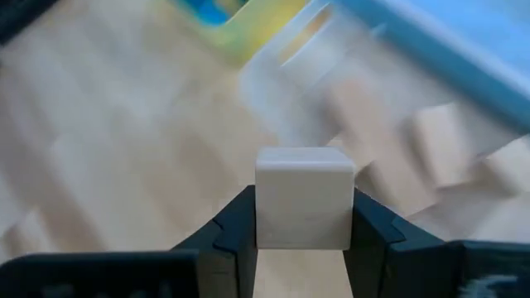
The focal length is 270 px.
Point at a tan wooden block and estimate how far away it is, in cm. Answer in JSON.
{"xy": [444, 150], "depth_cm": 21.6}
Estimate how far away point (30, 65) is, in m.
0.324
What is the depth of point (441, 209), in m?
0.209
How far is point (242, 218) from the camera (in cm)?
7.6
